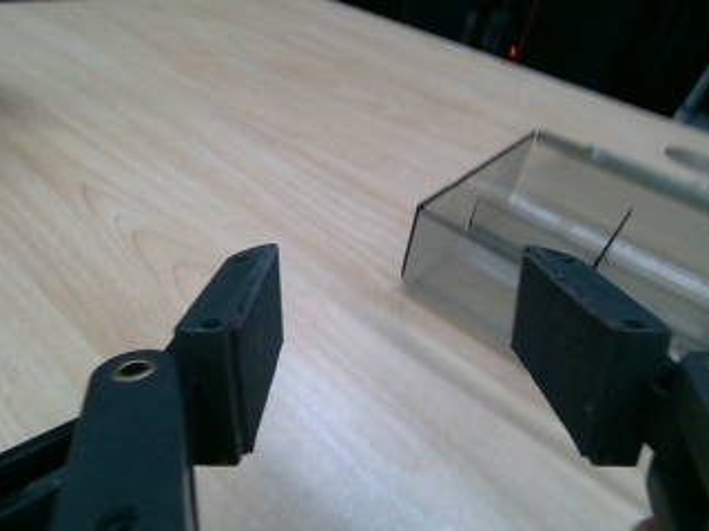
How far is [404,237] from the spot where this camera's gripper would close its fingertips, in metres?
0.13

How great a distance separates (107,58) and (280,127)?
6.38 inches

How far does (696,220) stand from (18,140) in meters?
0.35

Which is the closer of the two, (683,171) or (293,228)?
(293,228)

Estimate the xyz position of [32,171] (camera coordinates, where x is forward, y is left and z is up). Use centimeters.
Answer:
(23.8, 15.9, 4.6)

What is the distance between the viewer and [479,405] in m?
0.17

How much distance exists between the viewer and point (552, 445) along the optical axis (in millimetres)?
160

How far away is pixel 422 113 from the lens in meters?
0.37

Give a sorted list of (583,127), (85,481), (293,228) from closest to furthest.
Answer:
(85,481), (293,228), (583,127)

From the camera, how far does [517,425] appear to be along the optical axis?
16.4 cm

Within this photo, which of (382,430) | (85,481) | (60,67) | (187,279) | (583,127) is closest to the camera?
(85,481)

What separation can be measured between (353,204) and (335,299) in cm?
7.5

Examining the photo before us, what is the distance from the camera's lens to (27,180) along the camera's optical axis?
0.23 meters

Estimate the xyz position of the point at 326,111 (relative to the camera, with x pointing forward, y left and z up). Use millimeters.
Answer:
(350, 20, 112)

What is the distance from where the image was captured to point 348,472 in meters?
0.14

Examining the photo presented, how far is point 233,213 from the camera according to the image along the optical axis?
0.23 metres

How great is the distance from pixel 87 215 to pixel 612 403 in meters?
0.22

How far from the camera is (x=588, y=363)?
0.08 m

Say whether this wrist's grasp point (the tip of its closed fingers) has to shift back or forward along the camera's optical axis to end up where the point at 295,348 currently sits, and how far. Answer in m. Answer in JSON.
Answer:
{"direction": "forward", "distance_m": 0.063}

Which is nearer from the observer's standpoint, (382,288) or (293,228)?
(382,288)

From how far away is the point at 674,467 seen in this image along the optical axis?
0.221ft

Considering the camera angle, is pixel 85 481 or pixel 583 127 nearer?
pixel 85 481

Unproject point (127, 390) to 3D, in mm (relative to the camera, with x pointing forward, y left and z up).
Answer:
(63, 29, -16)

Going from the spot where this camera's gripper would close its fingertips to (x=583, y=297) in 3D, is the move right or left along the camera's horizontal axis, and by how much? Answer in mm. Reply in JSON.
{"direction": "right", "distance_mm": 29}

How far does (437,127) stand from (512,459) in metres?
0.26

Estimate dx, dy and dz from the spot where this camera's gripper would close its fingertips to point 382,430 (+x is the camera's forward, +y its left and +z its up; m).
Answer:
(0.042, 0.001, -0.047)

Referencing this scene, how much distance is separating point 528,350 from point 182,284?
0.459 ft
